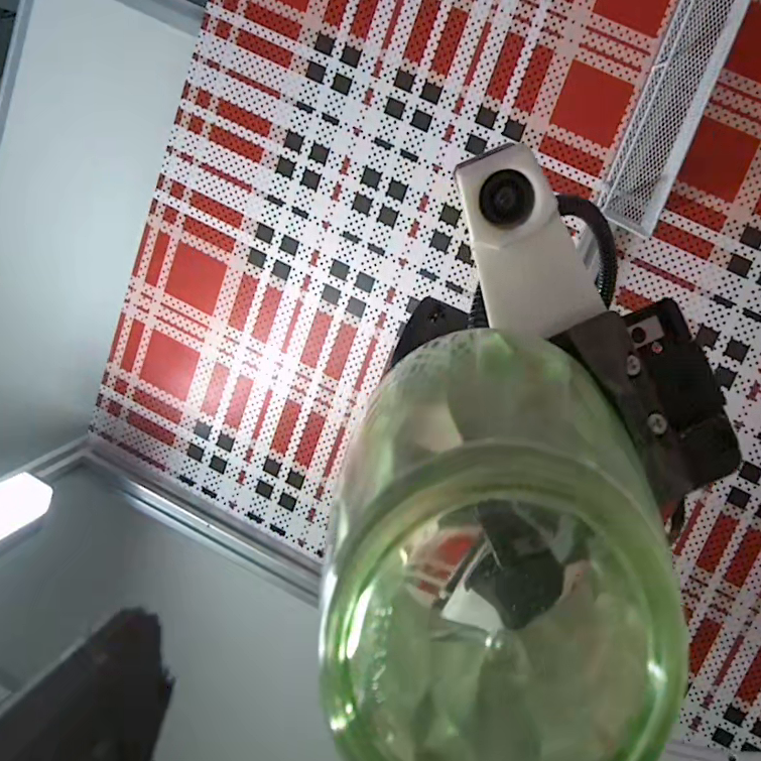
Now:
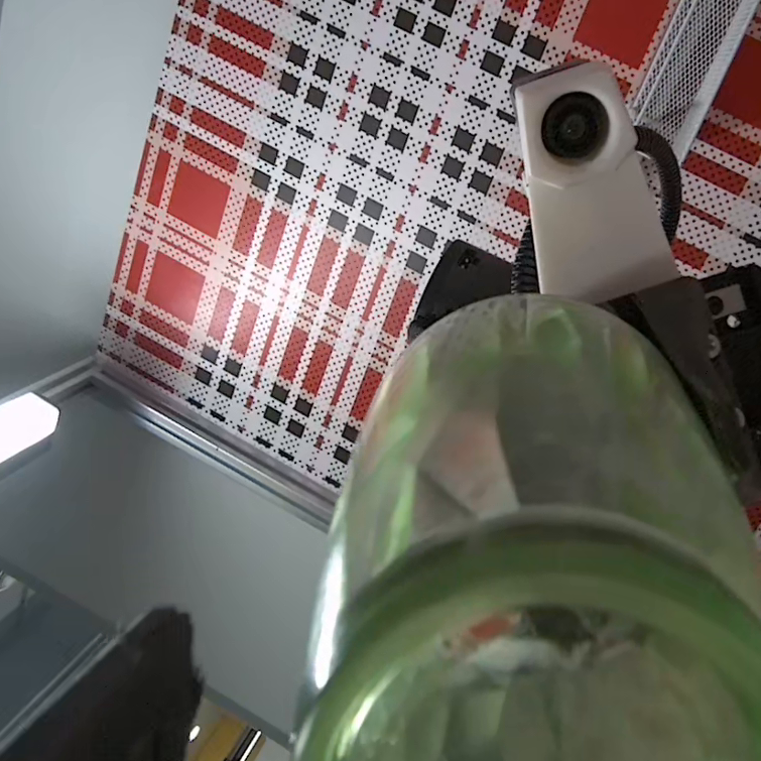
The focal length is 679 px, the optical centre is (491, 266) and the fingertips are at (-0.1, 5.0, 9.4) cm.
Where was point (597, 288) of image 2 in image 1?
[542, 329]
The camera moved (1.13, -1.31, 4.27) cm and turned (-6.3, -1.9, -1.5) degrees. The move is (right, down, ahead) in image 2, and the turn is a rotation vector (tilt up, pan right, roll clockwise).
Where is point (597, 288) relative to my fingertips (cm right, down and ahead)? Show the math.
Same point in image 1: (542, 329)
Lens distortion: small, but non-square pixels can throw off triangulation
Estimated depth ≈ 23.6 cm
Right of the camera = (x - centre x) * depth / focal length = (597 - 491) * 23.6 / 679 = 3.7 cm
Down from the camera = (y - centre y) * depth / focal length = (288 - 266) * 23.6 / 679 = 0.8 cm
From the fingertips = (right, down, depth) - fingertips = (3.7, 0.8, 23.6) - (-0.1, 5.0, 9.4) = (3.8, -4.2, 14.2) cm
If I closed now, would that point be between the fingertips? no
